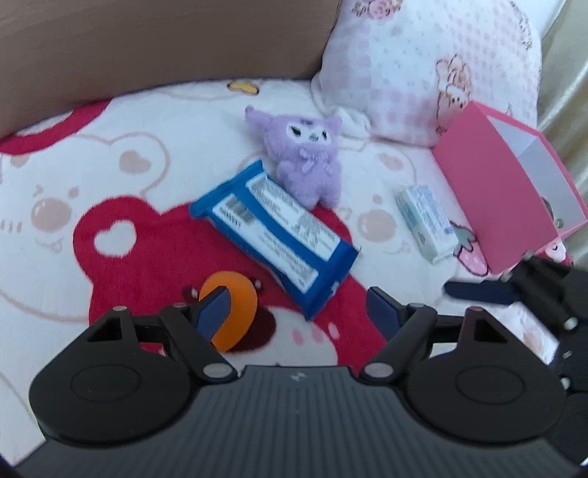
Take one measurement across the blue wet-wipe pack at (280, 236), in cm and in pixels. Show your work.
Physical span ≈ 12.2 cm
Endpoints: (221, 183), (337, 288)
Span in pixels = √((337 - 221)² + (288 - 183)²) = 156 px
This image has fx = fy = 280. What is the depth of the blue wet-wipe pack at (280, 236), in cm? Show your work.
Depth = focal length × physical span / span in pixels = 280 × 12.2 / 156 = 21.9 cm
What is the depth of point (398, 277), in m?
0.245
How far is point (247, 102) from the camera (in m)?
0.299
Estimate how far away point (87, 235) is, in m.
0.179
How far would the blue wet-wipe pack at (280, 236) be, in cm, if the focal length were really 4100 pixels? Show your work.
Depth = focal length × physical span / span in pixels = 4100 × 12.2 / 156 = 320.6 cm
